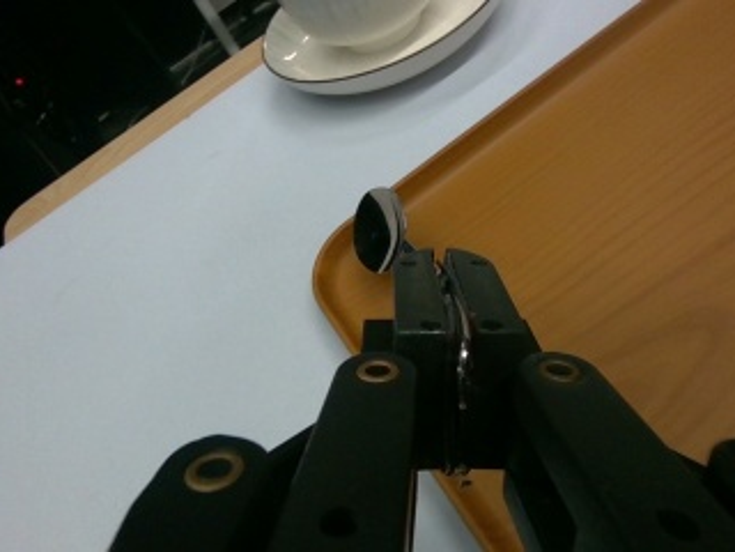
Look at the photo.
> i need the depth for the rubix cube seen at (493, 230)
I'd need a view that shows the rubix cube, and this one doesn't.
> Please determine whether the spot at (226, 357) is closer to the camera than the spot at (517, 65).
Yep
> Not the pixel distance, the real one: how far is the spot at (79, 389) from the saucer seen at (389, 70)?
251 millimetres
